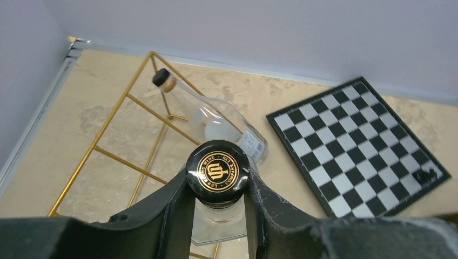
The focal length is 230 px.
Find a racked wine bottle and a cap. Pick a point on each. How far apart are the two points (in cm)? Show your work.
Racked wine bottle: at (216, 121), depth ≈ 38.6 cm
Cap: at (218, 169), depth ≈ 11.4 cm
Gap across the image ≈ 4.0 cm
Depth gap = 38.6 - 11.4 = 27.2 cm
Distance = √(gap across the image² + depth gap²) = √(4.0² + 27.2²) = 27.5 cm
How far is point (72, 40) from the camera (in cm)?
63.3
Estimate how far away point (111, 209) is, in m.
0.447
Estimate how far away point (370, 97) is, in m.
0.605
